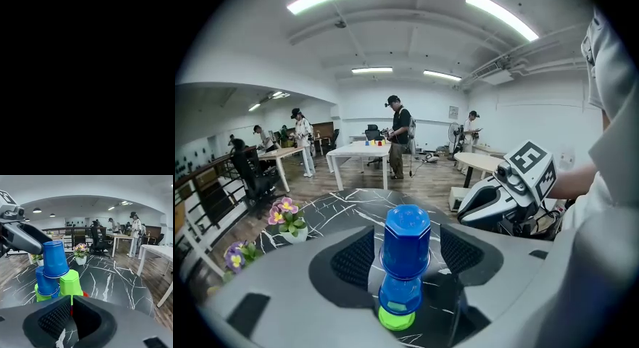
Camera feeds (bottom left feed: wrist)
From where the picture was taken, the green cups located at (71, 282) is about 16.7 centimetres away.
The nearer to the camera, of pixel (36, 298) and pixel (46, 267), is pixel (46, 267).
Comparing how far pixel (63, 264) and pixel (69, 207) are from the camera, the nearer is pixel (63, 264).
Pixel (71, 249) sits 327.5 centimetres from the camera.
Looking through the camera, pixel (66, 267) is about 18.1 centimetres away.
